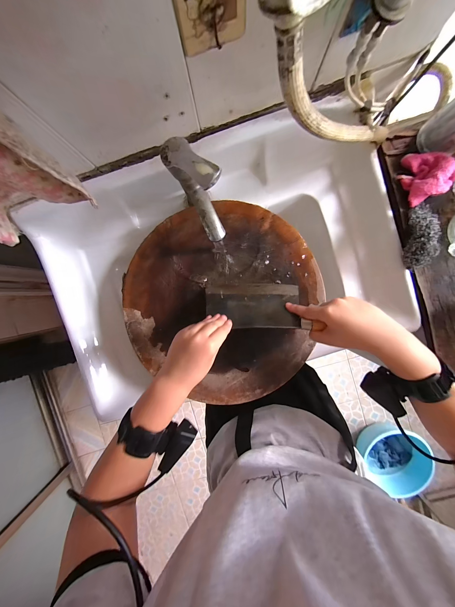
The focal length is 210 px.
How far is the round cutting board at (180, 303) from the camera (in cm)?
40.5
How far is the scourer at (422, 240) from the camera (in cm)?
37.4
